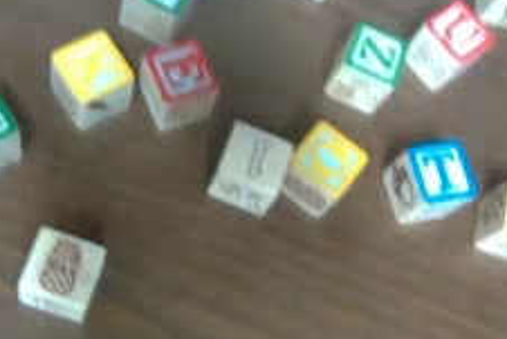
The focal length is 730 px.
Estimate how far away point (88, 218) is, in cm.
35.3
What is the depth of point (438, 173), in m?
0.355
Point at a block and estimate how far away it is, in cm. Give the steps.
Position in the image: (254, 162)
Edges: (237, 205), (265, 134)
Span in pixels = sqrt((265 - 237)^2 + (205 - 134)^2) = 76 px
Physical span ≈ 3.6 cm
Depth = focal length * physical span / span in pixels = 730 * 3.6 / 76 = 34.6 cm
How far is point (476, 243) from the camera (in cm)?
37.6
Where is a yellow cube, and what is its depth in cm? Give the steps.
Position in the image: (328, 160)
Edges: (296, 204), (346, 137)
Span in pixels = sqrt((346 - 296)^2 + (204 - 137)^2) = 84 px
Physical span ≈ 4.0 cm
Depth = focal length * physical span / span in pixels = 730 * 4.0 / 84 = 34.8 cm
